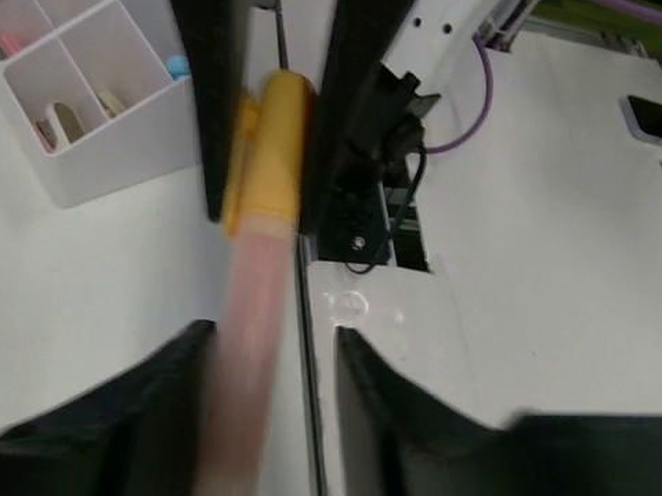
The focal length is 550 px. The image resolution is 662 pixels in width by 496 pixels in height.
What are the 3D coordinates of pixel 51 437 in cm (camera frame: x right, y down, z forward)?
(-3.7, 2.5, 6.8)

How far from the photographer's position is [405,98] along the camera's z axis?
419 mm

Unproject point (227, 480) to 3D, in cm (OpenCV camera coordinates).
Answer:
(-2.2, 5.0, 11.3)

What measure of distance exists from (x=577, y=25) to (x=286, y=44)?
1.670 ft

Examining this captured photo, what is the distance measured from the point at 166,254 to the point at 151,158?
0.270ft

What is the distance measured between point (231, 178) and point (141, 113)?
0.976 ft

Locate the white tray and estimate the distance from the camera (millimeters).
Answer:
[116, 154], 418 millimeters

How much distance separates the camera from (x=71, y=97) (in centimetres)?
42.9

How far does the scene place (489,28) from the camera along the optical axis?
75.3 cm

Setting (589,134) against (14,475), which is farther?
(589,134)

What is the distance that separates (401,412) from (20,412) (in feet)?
1.173

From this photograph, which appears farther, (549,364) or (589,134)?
(589,134)

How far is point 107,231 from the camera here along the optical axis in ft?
1.448

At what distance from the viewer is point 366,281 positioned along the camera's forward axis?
497 millimetres

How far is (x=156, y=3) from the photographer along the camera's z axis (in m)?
0.442

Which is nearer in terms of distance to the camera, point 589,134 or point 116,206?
point 116,206

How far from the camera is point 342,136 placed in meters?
0.128

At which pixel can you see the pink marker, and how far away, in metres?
(242, 357), 0.120 metres

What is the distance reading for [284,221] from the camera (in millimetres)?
131
